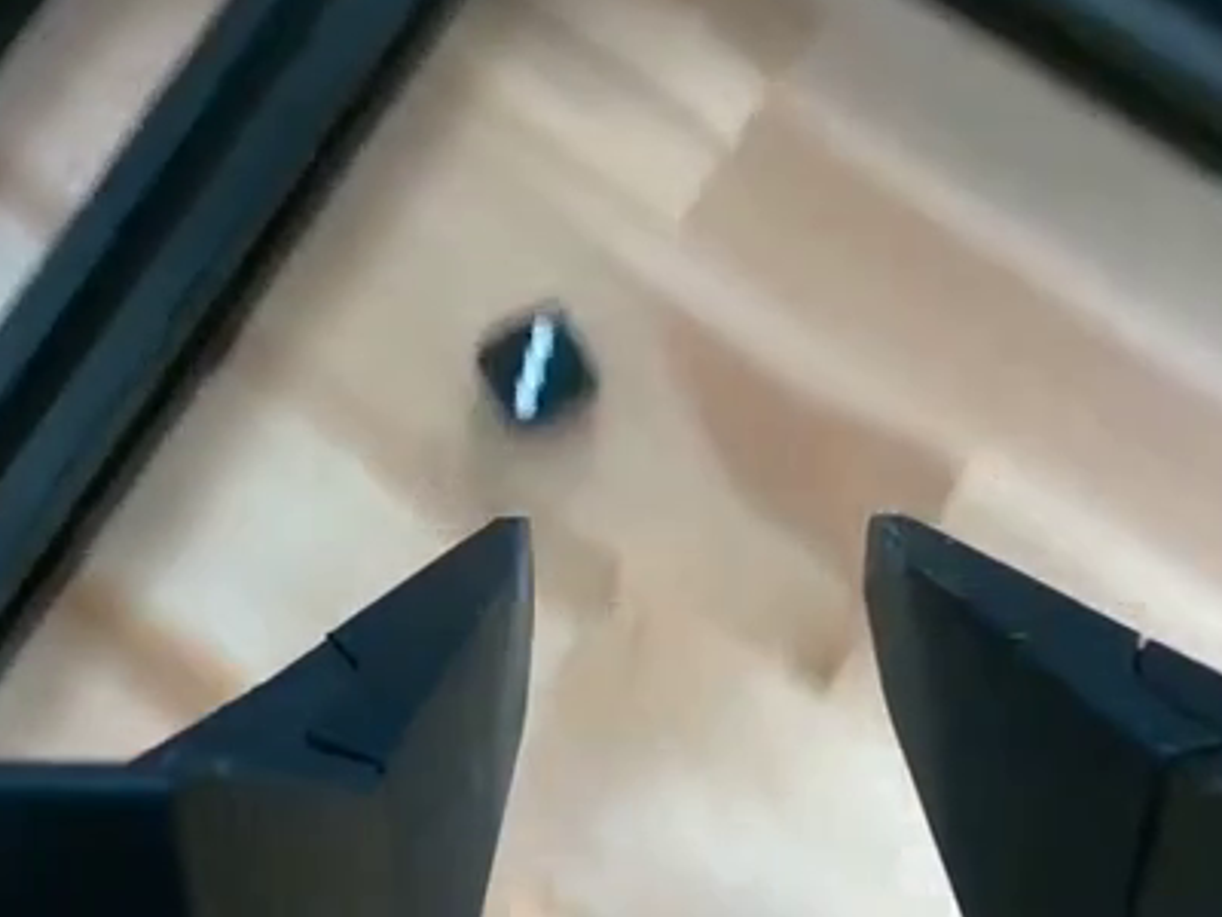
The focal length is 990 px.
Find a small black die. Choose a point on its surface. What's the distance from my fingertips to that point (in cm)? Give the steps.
Where the fingertips would meet: pixel (707, 552), depth ~ 11.0 cm
Small black die: pixel (536, 371), depth ~ 13.3 cm
Forward = object depth - fingertip depth = 13.3 - 11.0 = 2.3 cm
Right of the fingertips ~ -2.1 cm
Down from the fingertips ~ -2.0 cm
Distance = sqrt(forward**2 + right**2 + down**2) = sqrt(2.3**2 + (-2.1)**2 + (-2.0)**2) = 3.7 cm
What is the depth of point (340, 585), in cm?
14.4
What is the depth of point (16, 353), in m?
0.128
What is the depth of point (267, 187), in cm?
13.1
